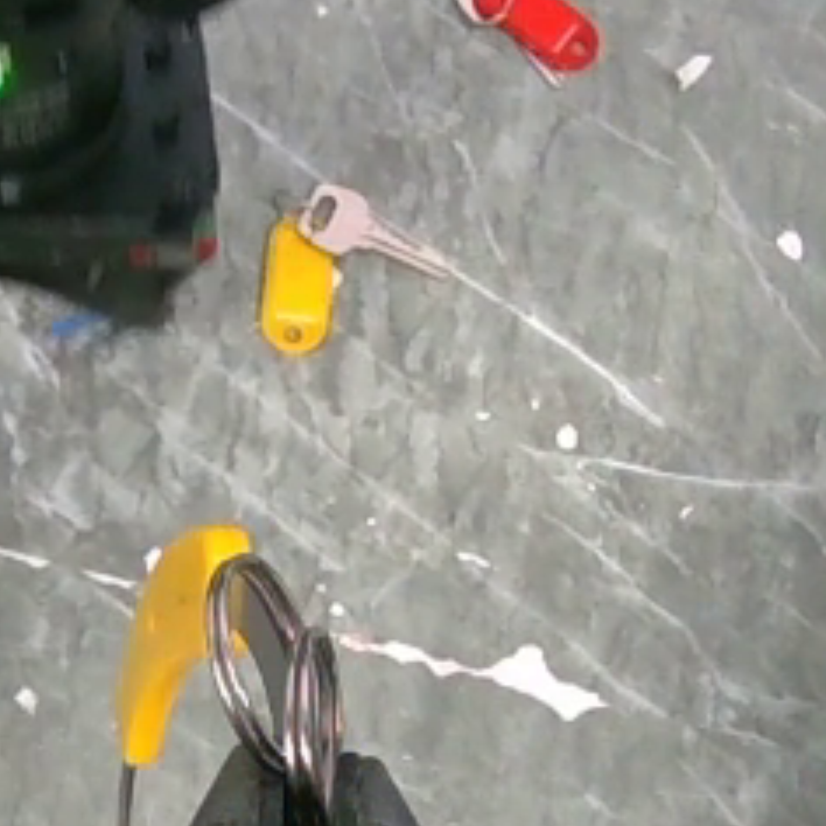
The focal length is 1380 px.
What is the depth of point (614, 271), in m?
0.468
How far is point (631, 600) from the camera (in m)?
0.452
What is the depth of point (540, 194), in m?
0.470
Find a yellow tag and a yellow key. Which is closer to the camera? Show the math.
Yellow tag: pixel (166, 652), depth ≈ 20.1 cm
Yellow key: pixel (299, 271), depth ≈ 45.7 cm
Compare the depths: 20.1 < 45.7
Answer: yellow tag
